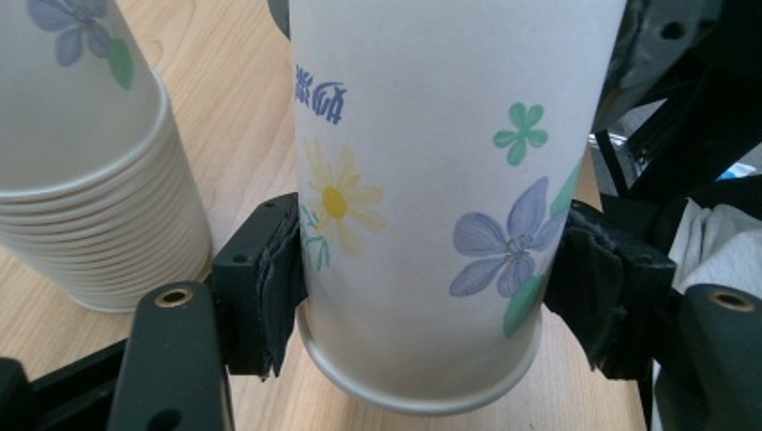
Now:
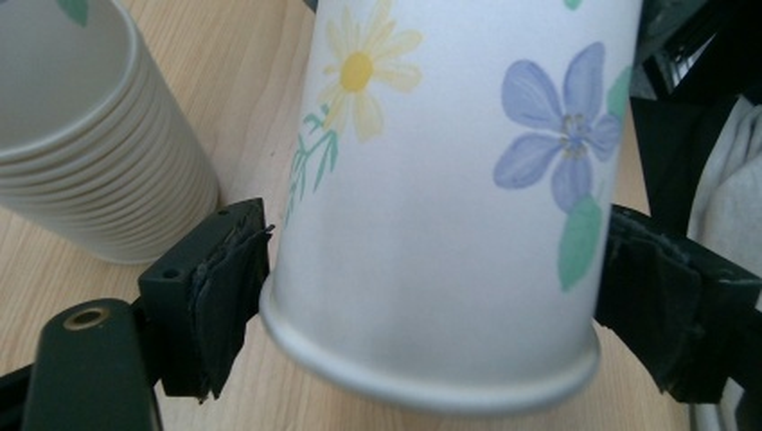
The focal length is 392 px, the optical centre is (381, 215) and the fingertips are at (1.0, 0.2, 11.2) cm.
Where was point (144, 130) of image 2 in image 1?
[157, 183]
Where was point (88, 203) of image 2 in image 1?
[84, 248]
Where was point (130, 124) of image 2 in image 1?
[146, 177]
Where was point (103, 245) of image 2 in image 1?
[86, 290]
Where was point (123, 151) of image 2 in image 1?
[133, 201]
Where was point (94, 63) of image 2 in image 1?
[126, 122]
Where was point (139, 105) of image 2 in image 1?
[157, 161]
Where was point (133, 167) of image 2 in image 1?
[139, 217]
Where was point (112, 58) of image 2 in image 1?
[143, 119]
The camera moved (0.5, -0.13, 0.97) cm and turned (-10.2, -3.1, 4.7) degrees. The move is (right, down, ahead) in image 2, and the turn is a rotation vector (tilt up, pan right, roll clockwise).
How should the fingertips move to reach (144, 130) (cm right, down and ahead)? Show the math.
Match in image 1: (157, 183)
Lens distortion: small
Without the rotation = (157, 183) rotated by (10.2, 3.1, -4.7) degrees = (174, 131)
Shift in x = 174 - 144 = 30 px
Pixels from centre = 174 - 381 = -207 px
Depth = (focal length * move right - pixels from centre * move ahead) / shift = (392 * 0.5 - (-207) * 0.97) / 30 = (196 - (-200.79)) / 30 = 396.79 / 30 = 13.2 cm
Right of the camera = (x - centre x) * depth / focal length = (144 - 381) * 13.2 / 392 = -8.0 cm
Down from the camera = (y - centre y) * depth / focal length = (130 - 215) * 13.2 / 392 = -2.9 cm
From the fingertips = (right, down, depth) - fingertips = (-8.0, -2.9, 13.2) - (1.0, 0.2, 11.2) = (-9.0, -3.1, 2.0) cm
Between the fingers? no
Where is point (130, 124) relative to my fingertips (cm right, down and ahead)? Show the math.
Match in image 1: (146, 177)
Lens distortion: small
Without the rotation = (146, 177) rotated by (10.2, 3.1, -4.7) degrees = (163, 126)
Shift in x = 163 - 130 = 33 px
Pixels from centre = 163 - 381 = -218 px
Depth = (focal length * move right - pixels from centre * move ahead) / shift = (392 * 0.5 - (-218) * 0.97) / 33 = (196 - (-211.46)) / 33 = 407.46 / 33 = 12.3 cm
Right of the camera = (x - centre x) * depth / focal length = (130 - 381) * 12.3 / 392 = -7.9 cm
Down from the camera = (y - centre y) * depth / focal length = (124 - 215) * 12.3 / 392 = -2.9 cm
From the fingertips = (right, down, depth) - fingertips = (-7.9, -2.9, 12.3) - (1.0, 0.2, 11.2) = (-8.9, -3.1, 1.1) cm
Between the fingers? no
